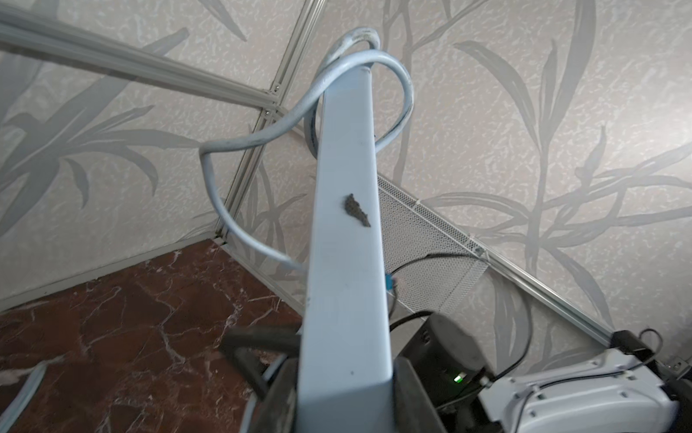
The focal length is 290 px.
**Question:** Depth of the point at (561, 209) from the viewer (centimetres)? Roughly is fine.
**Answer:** Depth: 61 centimetres.

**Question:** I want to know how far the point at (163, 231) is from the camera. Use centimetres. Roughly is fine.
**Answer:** The point at (163, 231) sits about 70 centimetres away.

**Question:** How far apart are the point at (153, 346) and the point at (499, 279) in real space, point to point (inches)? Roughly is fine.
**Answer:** It's about 28 inches.

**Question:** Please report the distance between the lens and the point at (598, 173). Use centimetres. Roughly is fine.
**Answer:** 57 centimetres from the camera.

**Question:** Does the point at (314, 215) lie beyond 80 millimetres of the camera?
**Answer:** Yes.

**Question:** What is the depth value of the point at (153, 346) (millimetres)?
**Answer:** I'd say 507 millimetres.

